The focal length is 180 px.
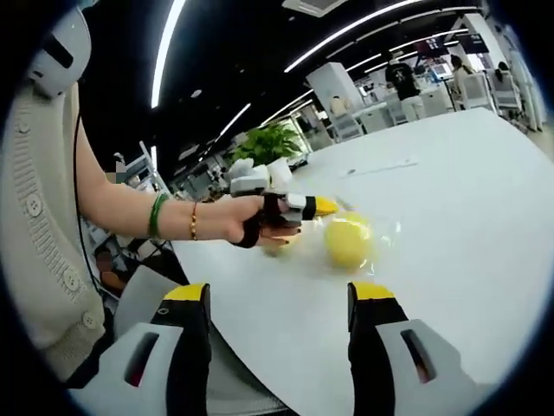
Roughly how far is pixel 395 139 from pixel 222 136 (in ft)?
19.216

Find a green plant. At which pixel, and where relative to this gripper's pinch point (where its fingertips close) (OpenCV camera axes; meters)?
(268, 144), offset (-0.059, -0.359, 0.753)

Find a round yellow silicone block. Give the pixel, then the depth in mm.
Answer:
[346, 241], 255 mm

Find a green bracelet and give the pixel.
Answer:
[154, 216]

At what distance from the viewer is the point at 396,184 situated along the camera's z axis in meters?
0.376

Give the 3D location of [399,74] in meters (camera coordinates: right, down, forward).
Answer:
(1.709, -1.834, 1.649)

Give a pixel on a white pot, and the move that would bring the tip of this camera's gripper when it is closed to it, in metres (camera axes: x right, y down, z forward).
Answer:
(280, 172), offset (-0.002, -0.226, 0.812)

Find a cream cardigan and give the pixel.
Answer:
(35, 225)

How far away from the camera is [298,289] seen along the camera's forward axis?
27.7 centimetres

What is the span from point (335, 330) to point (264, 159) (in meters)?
0.830

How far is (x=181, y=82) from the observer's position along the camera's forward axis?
2.381m

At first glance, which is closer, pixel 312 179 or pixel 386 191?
pixel 386 191

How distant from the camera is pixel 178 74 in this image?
2.111 metres

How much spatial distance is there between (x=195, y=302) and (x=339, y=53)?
6298 mm

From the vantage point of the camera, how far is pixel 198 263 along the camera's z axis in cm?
60.5

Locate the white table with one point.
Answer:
[450,199]

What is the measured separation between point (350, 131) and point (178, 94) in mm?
3374

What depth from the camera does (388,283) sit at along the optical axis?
191 millimetres

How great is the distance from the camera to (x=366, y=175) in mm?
511

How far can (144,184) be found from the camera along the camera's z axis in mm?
1979

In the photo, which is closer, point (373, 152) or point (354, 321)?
point (354, 321)

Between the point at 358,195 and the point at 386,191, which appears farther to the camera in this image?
the point at 358,195

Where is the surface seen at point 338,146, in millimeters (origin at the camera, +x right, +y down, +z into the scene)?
(397, -392, 1128)
